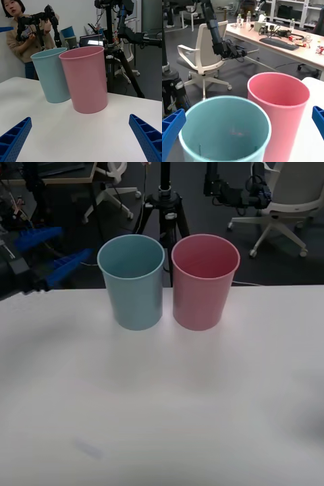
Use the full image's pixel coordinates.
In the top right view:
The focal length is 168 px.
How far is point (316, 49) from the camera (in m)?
1.75
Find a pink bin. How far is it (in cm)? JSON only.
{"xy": [279, 115], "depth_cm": 37.1}
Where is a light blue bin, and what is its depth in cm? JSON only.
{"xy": [225, 150], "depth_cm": 40.2}
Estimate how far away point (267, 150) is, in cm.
43.2
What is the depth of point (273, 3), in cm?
731.9
